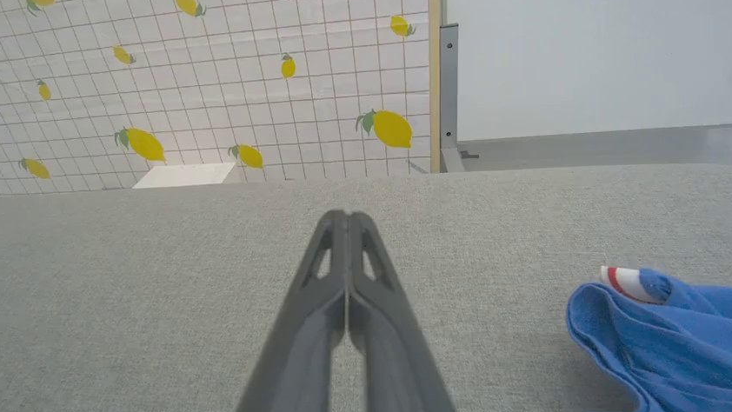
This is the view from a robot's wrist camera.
- point [301, 112] depth from viewpoint: 0.920 m.
- viewer distance to point [84, 370]: 0.255 m.
- which nearer point [661, 406] or point [668, 39]: Point [661, 406].
- camera depth of point [580, 89]: 1.034 m.
- farther from camera (point [271, 14] vs point [3, 390]): Point [271, 14].
